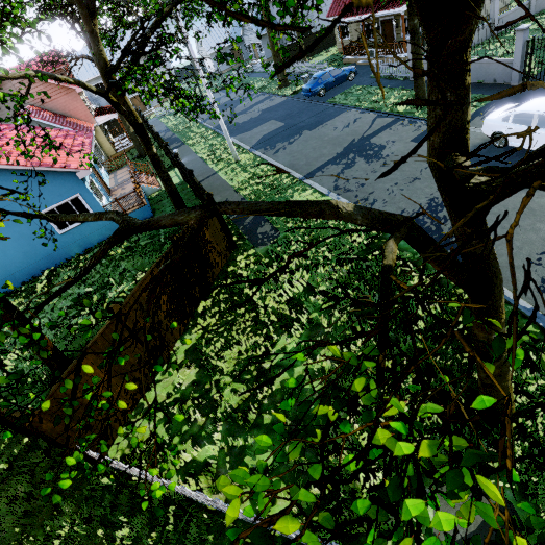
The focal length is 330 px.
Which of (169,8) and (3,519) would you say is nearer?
(3,519)

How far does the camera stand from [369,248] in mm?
11233

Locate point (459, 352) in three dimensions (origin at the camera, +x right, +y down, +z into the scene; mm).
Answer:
(4236, 1804, 7758)

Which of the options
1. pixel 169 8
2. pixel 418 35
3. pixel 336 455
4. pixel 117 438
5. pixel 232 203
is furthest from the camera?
pixel 418 35

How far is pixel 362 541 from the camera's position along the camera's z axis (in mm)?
5834

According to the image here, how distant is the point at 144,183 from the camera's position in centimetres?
2070

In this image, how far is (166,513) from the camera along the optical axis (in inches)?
276

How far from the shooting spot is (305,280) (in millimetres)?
10747

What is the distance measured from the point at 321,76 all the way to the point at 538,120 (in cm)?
1719

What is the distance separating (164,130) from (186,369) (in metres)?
31.8

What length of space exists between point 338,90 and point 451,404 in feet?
91.3

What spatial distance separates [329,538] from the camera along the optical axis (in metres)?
5.98

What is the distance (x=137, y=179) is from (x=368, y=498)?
70.8 feet

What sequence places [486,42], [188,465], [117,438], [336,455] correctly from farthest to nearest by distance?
[486,42]
[117,438]
[188,465]
[336,455]

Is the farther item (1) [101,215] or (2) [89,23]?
(2) [89,23]

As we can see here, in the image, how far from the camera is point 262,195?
1630 centimetres

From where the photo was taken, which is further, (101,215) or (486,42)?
(486,42)

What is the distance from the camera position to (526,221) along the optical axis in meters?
9.88

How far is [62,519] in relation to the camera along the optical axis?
7.43 metres

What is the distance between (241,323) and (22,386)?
22.1ft

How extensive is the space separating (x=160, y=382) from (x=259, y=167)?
13.5 meters

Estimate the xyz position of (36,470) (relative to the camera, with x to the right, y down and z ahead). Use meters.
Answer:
(-5.99, 5.01, 8.57)

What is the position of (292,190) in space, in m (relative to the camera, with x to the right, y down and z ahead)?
(0.94, -3.97, 15.80)
